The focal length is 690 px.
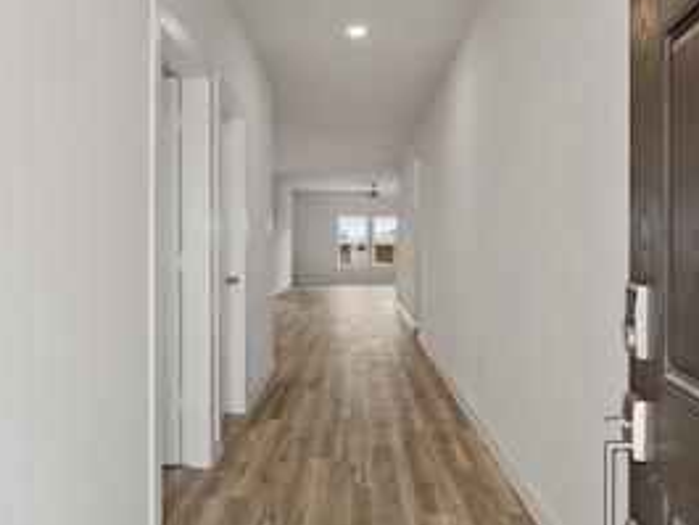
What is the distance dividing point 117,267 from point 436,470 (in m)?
2.01

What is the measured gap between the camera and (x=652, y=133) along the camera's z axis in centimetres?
97

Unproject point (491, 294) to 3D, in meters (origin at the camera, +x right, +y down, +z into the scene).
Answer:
(0.79, 0.16, 3.79)

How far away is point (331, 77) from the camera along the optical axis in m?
6.05

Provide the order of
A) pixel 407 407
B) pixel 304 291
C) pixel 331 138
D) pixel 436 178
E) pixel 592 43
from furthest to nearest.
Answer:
1. pixel 304 291
2. pixel 331 138
3. pixel 436 178
4. pixel 407 407
5. pixel 592 43

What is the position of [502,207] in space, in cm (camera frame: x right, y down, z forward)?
(79, -29, 350)

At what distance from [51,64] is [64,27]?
136 mm

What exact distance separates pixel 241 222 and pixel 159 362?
1615 mm

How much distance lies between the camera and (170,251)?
330cm

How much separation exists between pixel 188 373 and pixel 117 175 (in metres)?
1.58

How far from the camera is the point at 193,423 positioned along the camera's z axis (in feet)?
11.4

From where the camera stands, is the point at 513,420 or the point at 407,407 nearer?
the point at 513,420

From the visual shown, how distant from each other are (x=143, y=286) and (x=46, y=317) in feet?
2.26

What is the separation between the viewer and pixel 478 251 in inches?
164

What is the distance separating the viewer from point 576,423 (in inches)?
90.6

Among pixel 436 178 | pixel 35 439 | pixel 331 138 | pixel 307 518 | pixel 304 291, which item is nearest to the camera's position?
pixel 35 439

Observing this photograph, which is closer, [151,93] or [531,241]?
[151,93]

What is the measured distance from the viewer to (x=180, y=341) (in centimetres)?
355

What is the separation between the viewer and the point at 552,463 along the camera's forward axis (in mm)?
2601

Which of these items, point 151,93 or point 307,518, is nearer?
point 151,93

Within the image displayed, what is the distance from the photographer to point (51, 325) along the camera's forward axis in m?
1.73

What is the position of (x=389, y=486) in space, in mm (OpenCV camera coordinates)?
(188, 1024, 3240)

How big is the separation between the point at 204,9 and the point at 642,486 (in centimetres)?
298
